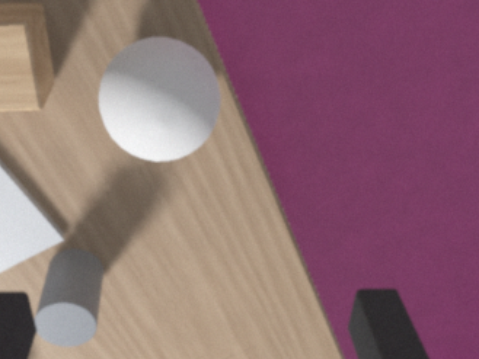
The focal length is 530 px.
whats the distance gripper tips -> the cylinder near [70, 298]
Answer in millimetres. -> 190
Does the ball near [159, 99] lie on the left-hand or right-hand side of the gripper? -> left
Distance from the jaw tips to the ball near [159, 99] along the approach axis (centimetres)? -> 12.8
